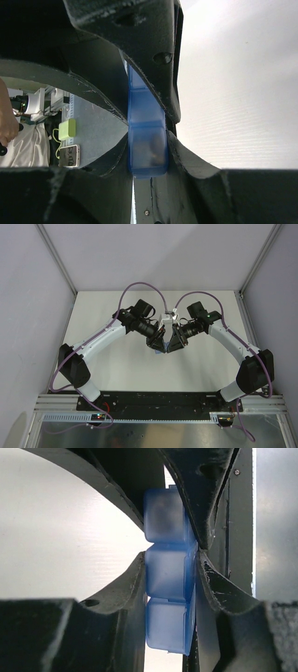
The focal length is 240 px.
Give me the depth of the blue containers seen at (169, 569). In cm, please. Roughly is fine. Number only.
Answer: 11
